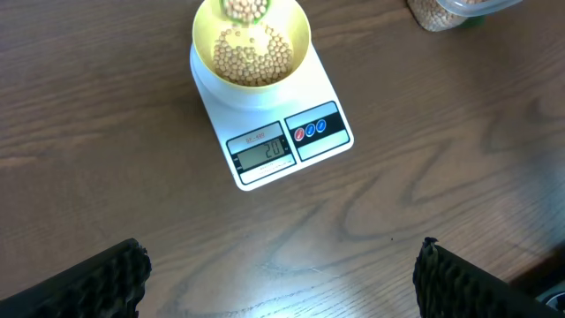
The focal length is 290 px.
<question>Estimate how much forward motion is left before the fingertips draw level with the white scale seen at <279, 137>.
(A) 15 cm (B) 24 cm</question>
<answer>(B)</answer>
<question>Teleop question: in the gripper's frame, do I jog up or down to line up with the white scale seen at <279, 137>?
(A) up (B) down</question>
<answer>(B)</answer>
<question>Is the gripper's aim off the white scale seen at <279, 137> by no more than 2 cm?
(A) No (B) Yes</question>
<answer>(A)</answer>
